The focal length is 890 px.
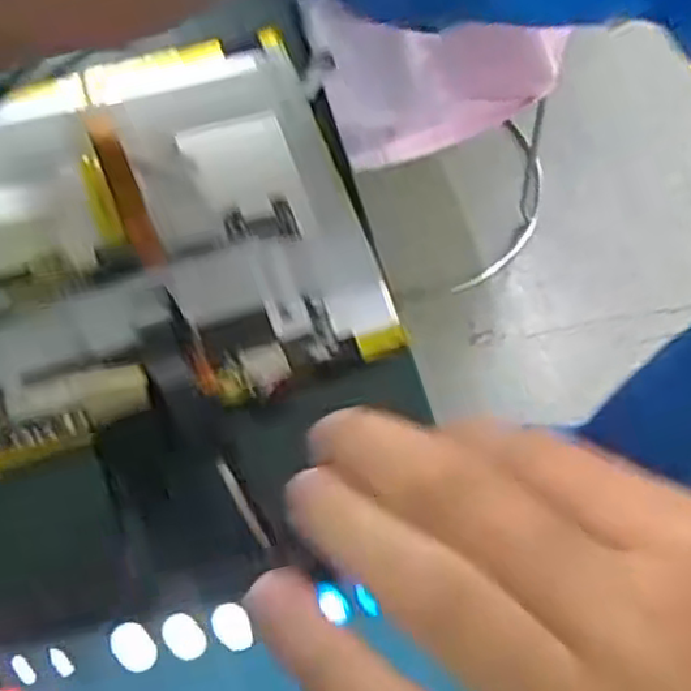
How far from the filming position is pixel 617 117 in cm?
113.8

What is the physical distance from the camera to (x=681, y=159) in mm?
1148

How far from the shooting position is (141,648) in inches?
7.14

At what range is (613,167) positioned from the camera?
3.804 feet

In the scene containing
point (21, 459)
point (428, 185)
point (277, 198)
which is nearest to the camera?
point (21, 459)

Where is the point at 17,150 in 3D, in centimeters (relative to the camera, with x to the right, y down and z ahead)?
(-9.8, -5.8, 28.3)

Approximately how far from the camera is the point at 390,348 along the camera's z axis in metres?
0.244

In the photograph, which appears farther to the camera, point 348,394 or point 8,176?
point 8,176

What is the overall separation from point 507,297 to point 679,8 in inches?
31.30

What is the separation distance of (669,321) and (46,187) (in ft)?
3.156

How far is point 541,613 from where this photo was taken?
12.8cm

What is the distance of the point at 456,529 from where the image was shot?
0.447ft

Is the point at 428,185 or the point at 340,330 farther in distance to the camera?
the point at 428,185

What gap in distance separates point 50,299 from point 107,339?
0.022 m

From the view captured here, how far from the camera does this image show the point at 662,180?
1.156m

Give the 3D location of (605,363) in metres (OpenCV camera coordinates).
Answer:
(0.327, 0.022, 1.093)

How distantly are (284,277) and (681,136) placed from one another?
3.374 feet

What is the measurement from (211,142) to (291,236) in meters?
0.044

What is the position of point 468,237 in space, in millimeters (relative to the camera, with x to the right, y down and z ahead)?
(164, -142, 1183)

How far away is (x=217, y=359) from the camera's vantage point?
0.241m

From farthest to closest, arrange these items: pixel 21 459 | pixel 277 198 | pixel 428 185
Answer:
pixel 428 185 → pixel 277 198 → pixel 21 459

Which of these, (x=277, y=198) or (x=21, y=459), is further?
(x=277, y=198)

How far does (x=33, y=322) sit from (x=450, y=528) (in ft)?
0.503
